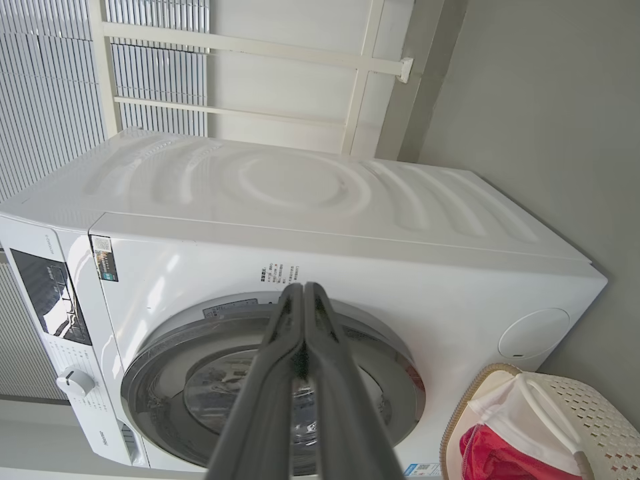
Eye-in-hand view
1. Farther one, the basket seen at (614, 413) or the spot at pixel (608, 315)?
The spot at pixel (608, 315), it's more distant.
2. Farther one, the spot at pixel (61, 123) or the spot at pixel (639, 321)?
The spot at pixel (61, 123), it's more distant.
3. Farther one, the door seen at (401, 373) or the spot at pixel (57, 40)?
The spot at pixel (57, 40), it's more distant.
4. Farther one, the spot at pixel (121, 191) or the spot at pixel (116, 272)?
The spot at pixel (121, 191), it's more distant.
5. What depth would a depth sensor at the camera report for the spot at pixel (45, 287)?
40.3 centimeters.
